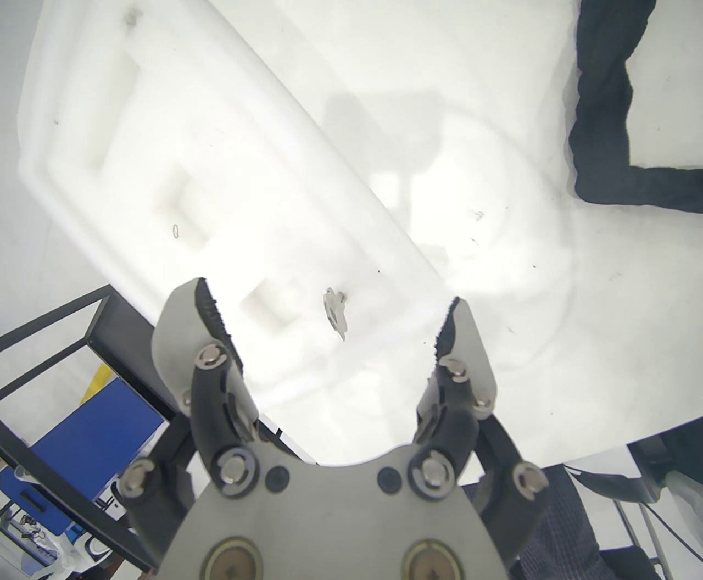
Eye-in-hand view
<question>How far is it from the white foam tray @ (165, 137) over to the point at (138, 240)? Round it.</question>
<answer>about 9 cm</answer>
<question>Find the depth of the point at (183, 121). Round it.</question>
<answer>about 15 cm</answer>
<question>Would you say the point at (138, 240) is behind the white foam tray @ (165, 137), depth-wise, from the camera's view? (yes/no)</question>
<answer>yes</answer>
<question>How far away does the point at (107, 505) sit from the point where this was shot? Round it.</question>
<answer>about 223 cm</answer>
